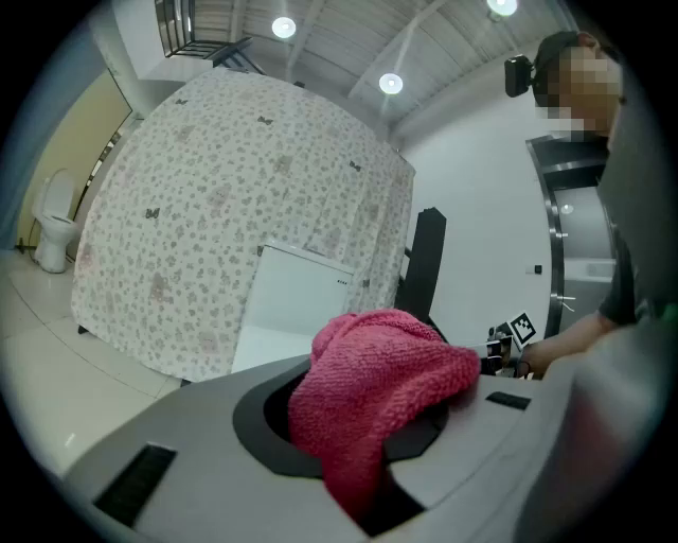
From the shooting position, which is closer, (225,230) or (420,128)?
(225,230)

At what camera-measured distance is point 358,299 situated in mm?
916

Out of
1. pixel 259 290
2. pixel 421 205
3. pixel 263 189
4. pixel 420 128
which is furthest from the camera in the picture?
pixel 420 128

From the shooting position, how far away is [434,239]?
95.7 centimetres

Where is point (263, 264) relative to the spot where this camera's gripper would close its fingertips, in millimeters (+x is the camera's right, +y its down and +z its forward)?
(-250, -69, 369)

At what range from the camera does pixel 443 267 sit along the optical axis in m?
2.073

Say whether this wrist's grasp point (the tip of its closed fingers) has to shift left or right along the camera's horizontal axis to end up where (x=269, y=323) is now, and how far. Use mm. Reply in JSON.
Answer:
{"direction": "left", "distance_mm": 237}

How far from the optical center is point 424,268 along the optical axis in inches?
36.80

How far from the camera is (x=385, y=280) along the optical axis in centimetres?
104.2

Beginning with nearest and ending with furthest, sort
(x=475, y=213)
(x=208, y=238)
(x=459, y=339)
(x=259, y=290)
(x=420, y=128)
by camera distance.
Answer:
(x=259, y=290) → (x=208, y=238) → (x=459, y=339) → (x=475, y=213) → (x=420, y=128)

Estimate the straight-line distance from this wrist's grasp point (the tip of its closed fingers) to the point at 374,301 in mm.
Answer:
940

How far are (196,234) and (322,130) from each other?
2.956ft

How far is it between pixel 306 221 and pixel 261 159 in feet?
1.292

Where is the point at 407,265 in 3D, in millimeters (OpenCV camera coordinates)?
(516, -29, 1157)

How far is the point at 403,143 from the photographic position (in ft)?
11.433

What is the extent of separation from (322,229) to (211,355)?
2.684ft

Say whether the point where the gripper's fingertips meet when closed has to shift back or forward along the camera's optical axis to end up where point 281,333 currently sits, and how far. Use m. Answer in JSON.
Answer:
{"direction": "forward", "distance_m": 0.367}

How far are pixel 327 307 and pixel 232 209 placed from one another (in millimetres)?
597

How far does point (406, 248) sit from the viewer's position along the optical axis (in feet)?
3.725

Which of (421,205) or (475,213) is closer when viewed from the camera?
(475,213)

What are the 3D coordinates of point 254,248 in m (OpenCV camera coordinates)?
(-0.377, -0.093, 0.659)

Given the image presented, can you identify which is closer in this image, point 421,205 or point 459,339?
point 459,339

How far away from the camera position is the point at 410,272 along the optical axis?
100.4 centimetres

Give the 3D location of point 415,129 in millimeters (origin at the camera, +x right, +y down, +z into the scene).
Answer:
(2028, -3714, 3189)

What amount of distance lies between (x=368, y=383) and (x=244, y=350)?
387mm

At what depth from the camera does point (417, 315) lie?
2.885ft

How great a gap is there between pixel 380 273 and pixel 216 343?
0.987 metres
